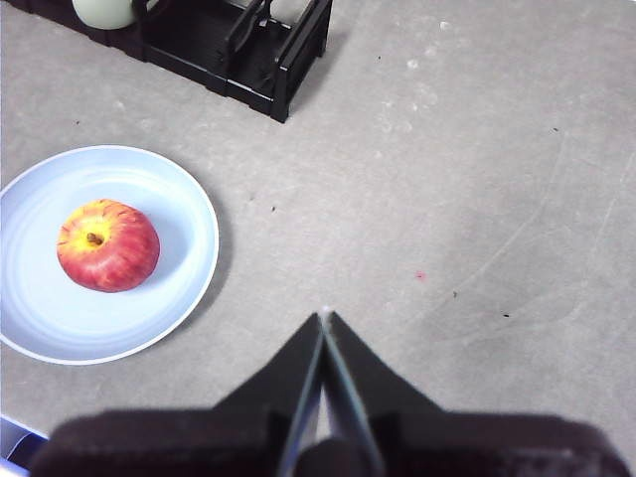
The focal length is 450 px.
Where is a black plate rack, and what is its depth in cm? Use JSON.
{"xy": [252, 59], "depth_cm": 50.2}
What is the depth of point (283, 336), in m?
0.400
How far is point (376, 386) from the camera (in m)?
0.087
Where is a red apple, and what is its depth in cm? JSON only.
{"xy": [106, 240], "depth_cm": 33.7}
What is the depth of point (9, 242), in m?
0.394
